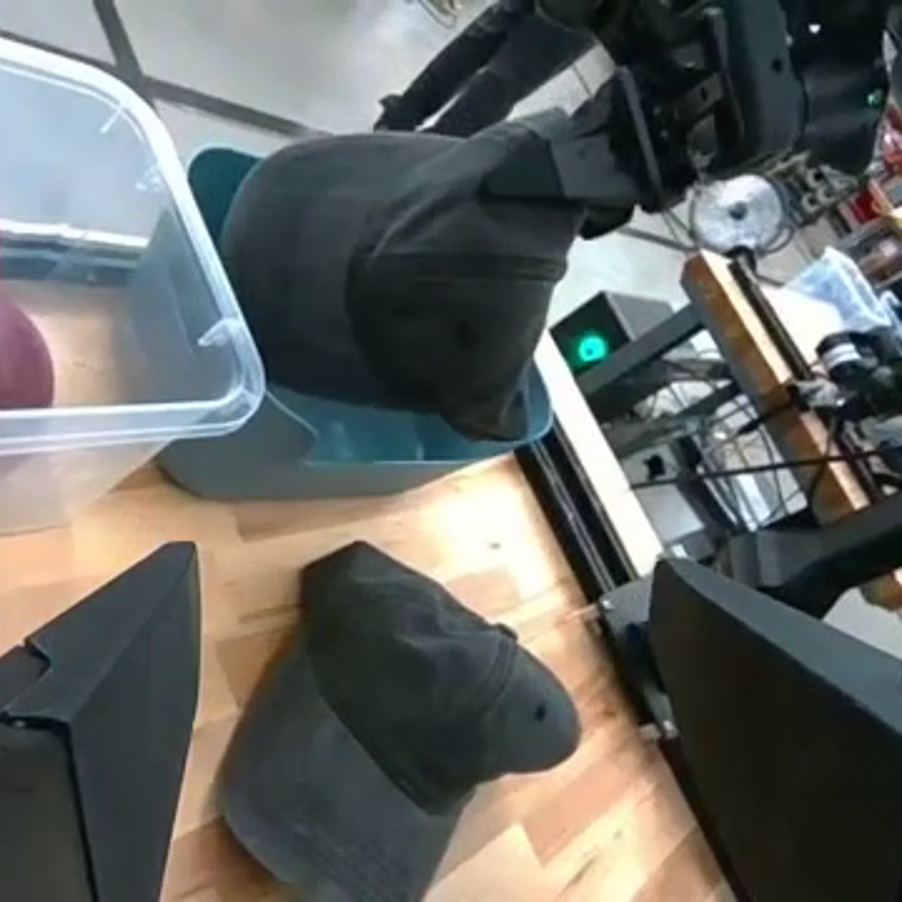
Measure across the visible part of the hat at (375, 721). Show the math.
Real size ≈ 18.4 cm
Opposite edges: (248, 850), (478, 619)
Apparent size = √((478 - 248)² + (850 - 619)²) = 326 px
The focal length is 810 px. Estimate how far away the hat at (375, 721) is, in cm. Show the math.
Depth = focal length × real size / apparent size = 810 × 18.4 / 326 = 45.7 cm
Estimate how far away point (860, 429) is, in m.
1.881
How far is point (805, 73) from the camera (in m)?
0.393
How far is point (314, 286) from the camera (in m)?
0.465
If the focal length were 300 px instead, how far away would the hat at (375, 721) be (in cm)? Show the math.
Depth = focal length × real size / apparent size = 300 × 18.4 / 326 = 16.9 cm
